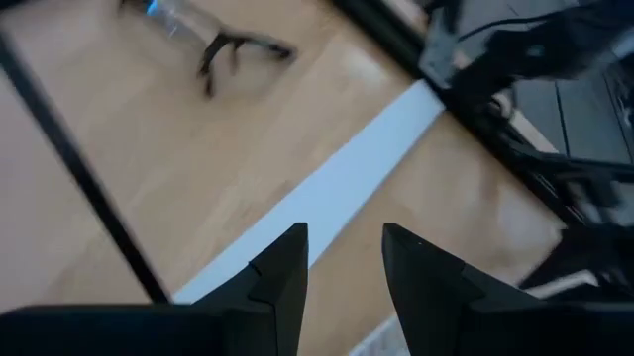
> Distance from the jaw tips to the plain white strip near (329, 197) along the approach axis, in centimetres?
15.4 centimetres
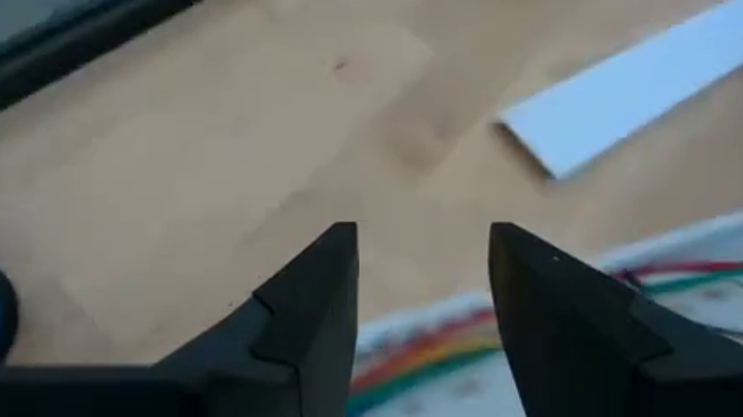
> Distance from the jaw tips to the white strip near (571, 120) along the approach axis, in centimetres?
22.7 centimetres
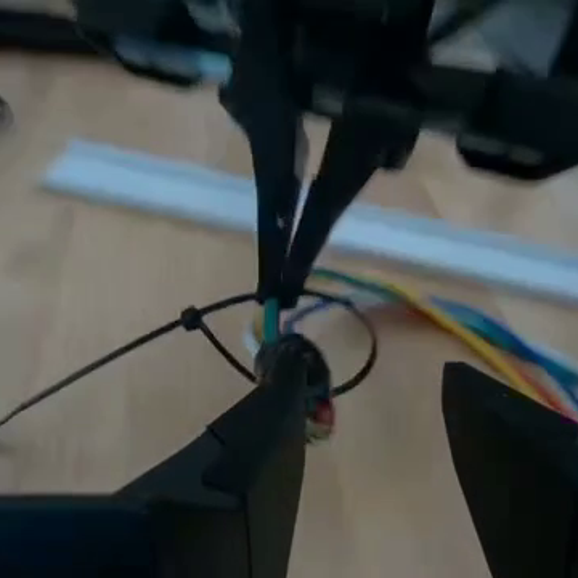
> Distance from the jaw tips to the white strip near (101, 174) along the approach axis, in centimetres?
26.5 centimetres
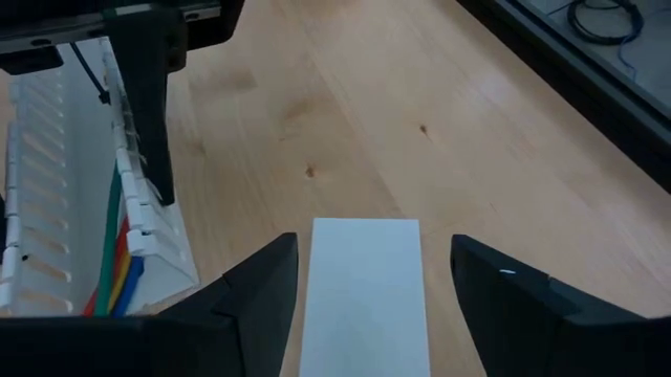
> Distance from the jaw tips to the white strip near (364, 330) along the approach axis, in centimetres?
2.3 centimetres
